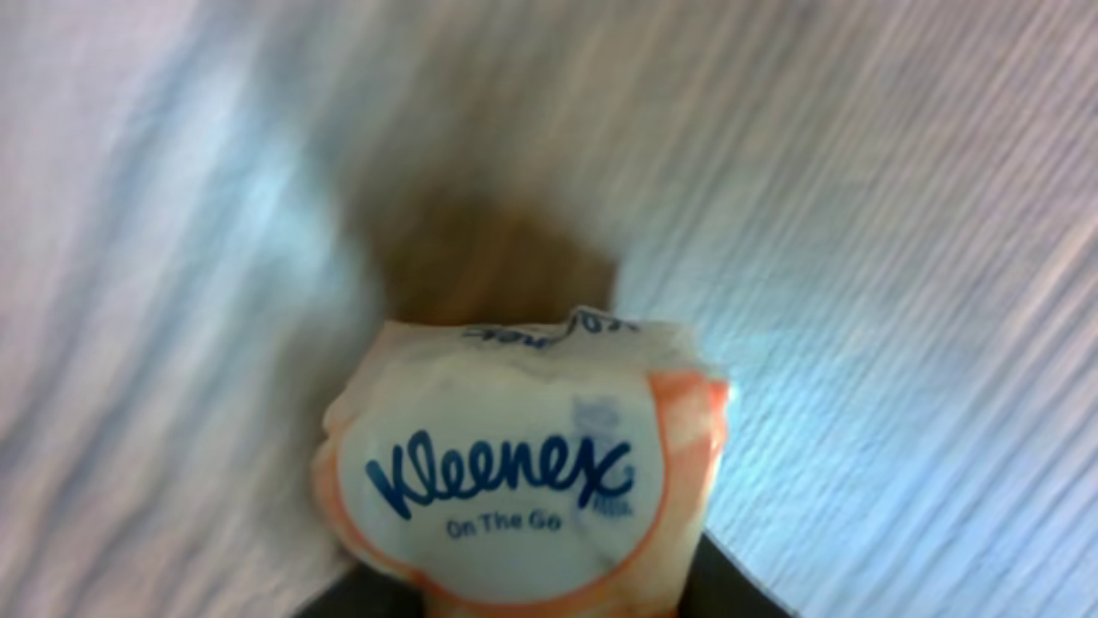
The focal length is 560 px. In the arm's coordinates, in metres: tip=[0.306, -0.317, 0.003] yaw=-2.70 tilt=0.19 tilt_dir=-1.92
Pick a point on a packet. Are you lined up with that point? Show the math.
Packet: pixel (517, 464)
Where the gripper would land: (536, 478)
Error right in the image ≈ -0.006 m
Error up in the image ≈ 0.025 m
Image right, in the arm's axes = (cos(yaw), sin(yaw)) = (cos(-2.70), sin(-2.70)) = (-0.904, -0.427)
Image up, in the arm's axes = (-sin(yaw), cos(yaw)) = (0.427, -0.904)
Move = error right * image right + error up * image up = -0.006 * (-0.904, -0.427) + 0.025 * (0.427, -0.904) = (0.016, -0.020) m
Target = tip + move = (0.306, -0.317) + (0.016, -0.020) = (0.322, -0.337) m
Distance to move = sqrt(0.016^2 + (-0.020)^2) = 0.026 m
Lined up (within 0.02 m)? 0.026 >= 0.02, so no
